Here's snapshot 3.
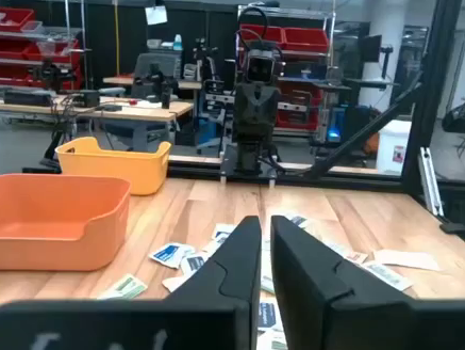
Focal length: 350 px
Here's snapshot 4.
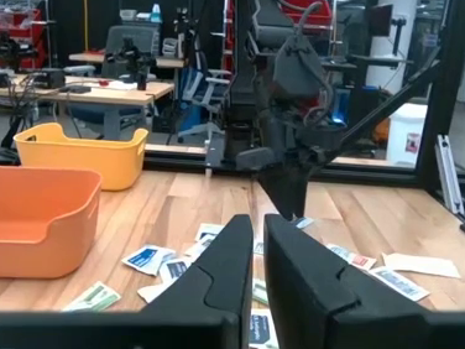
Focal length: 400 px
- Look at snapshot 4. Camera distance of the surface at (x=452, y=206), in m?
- 0.68 m.
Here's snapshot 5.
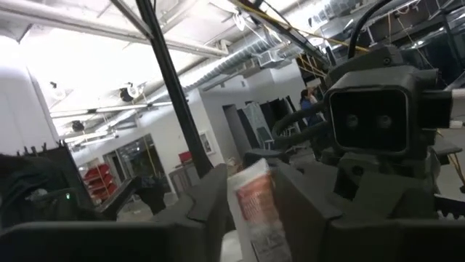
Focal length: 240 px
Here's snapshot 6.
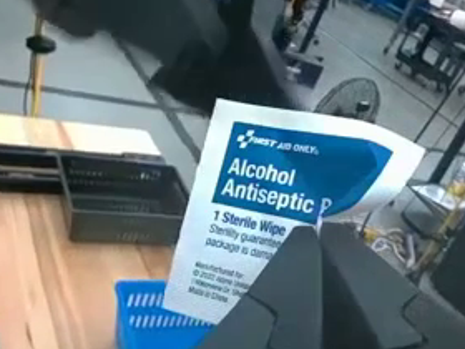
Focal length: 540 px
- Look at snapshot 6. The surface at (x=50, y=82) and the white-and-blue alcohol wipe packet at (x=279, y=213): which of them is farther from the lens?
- The surface at (x=50, y=82).
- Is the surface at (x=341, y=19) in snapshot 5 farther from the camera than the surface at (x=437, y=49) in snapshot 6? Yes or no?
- No.
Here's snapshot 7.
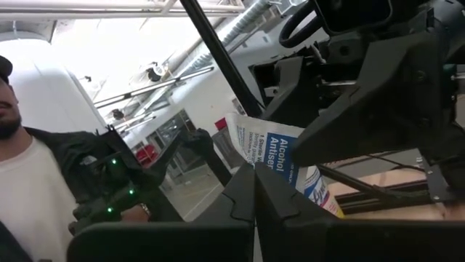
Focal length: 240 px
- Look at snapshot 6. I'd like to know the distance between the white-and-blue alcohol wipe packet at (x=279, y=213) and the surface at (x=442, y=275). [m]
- 2.59 m.
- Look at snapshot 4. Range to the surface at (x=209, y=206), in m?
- 0.63 m.
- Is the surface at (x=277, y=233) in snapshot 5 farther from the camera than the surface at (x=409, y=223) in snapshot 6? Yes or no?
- No.
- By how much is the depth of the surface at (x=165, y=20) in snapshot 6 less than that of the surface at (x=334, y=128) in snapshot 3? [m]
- 4.16 m.
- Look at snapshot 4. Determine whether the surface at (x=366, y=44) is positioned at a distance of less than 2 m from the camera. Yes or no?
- No.
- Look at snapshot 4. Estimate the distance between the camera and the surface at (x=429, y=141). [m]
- 0.75 m.
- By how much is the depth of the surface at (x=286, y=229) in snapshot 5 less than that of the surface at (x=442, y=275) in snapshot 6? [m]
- 2.39 m.
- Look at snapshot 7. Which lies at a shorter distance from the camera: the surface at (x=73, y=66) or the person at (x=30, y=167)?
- The person at (x=30, y=167).
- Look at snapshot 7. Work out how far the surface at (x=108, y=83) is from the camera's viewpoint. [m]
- 4.49 m.
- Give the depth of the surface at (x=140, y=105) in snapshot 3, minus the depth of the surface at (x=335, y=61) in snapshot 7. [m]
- 2.09 m.
